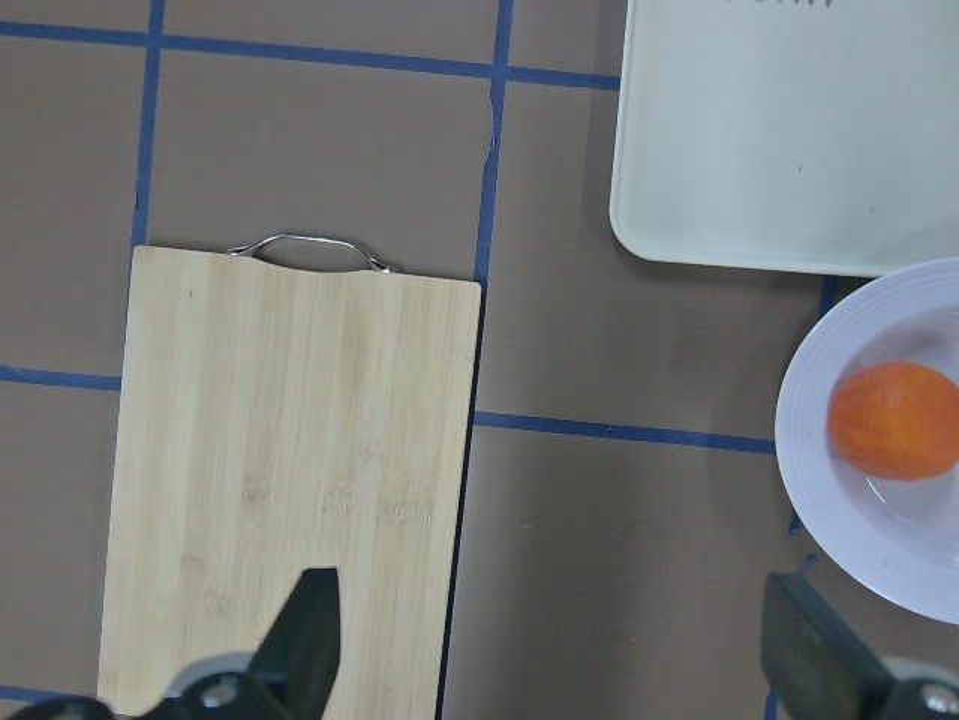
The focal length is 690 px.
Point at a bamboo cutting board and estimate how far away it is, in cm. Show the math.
Position in the image: (294, 401)
Edge pixels: (115, 478), (456, 509)
Span in the image = sqrt((456 - 115)^2 + (509 - 478)^2) = 342 px
Real span: about 23.7 cm
Distance = focal length * real span / span in the image = 690 * 23.7 / 342 = 47.8 cm
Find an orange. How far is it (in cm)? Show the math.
Position in the image: (893, 411)
Edge pixels: (893, 362), (893, 479)
Span in the image = 479 - 362 = 117 px
Real span: about 7.6 cm
Distance = focal length * real span / span in the image = 690 * 7.6 / 117 = 44.8 cm
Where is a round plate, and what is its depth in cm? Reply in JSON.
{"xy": [890, 533], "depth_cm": 47.8}
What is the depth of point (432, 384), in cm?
47.5
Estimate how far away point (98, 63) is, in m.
0.479
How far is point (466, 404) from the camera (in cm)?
47.6
